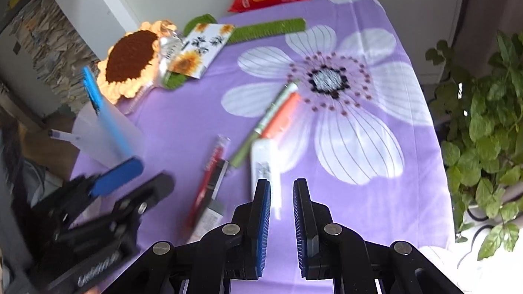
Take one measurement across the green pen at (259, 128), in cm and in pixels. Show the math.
True span: about 12.4 cm
Edges: (230, 168), (296, 80)
Span in pixels = sqrt((296 - 230)^2 + (168 - 80)^2) = 110 px
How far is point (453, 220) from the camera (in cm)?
14.7
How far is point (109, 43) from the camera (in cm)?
61.1
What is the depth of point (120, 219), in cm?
10.5
